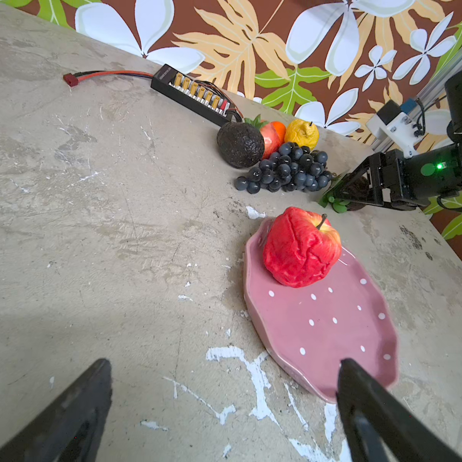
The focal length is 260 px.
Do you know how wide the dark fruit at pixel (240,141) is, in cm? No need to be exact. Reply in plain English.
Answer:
A gripper closing on the dark fruit at pixel (240,141) needs an opening of about 7 centimeters.
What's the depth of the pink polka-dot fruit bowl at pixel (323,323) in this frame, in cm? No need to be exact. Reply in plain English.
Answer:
Relative to the camera, the pink polka-dot fruit bowl at pixel (323,323) sits at a depth of 27 centimeters.
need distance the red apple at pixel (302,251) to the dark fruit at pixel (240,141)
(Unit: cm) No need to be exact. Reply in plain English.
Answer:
From the red apple at pixel (302,251) to the dark fruit at pixel (240,141) it is 18 centimeters.
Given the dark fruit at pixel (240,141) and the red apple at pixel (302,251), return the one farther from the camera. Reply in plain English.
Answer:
Checking the dark fruit at pixel (240,141) against the red apple at pixel (302,251), the farther from the camera turns out to be the dark fruit.
